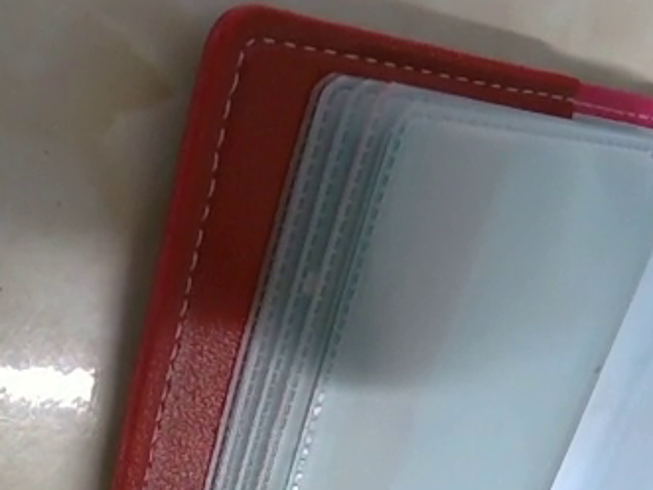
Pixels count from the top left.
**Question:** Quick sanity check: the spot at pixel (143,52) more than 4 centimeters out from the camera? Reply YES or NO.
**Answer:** YES

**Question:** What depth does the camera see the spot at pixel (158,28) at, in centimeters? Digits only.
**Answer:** 8.3

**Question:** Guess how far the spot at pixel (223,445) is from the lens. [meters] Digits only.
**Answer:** 0.100

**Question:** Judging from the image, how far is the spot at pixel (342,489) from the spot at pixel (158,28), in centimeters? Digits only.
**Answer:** 6.7

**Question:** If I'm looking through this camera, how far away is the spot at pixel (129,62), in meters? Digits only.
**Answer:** 0.083

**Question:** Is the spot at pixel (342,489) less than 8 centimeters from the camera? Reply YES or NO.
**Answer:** NO

